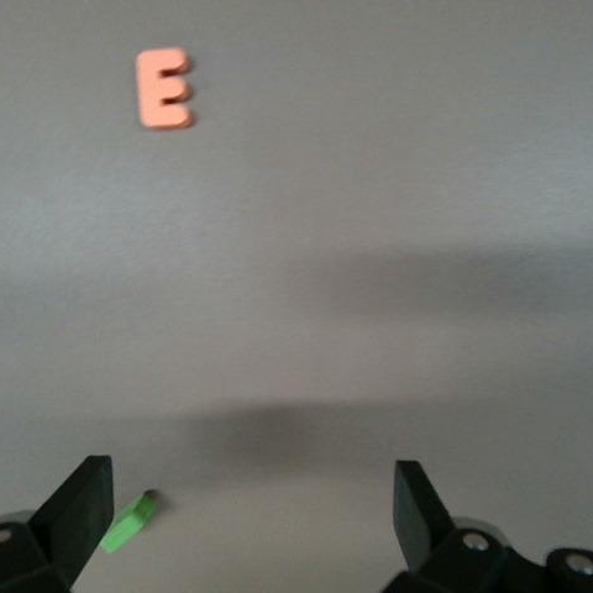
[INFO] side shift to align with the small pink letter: 4.4 centimetres left
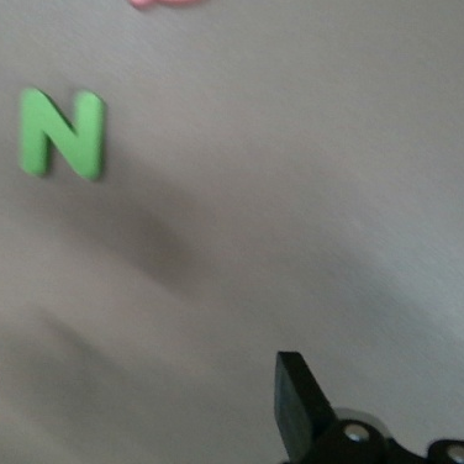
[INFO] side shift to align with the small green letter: 3.6 centimetres left
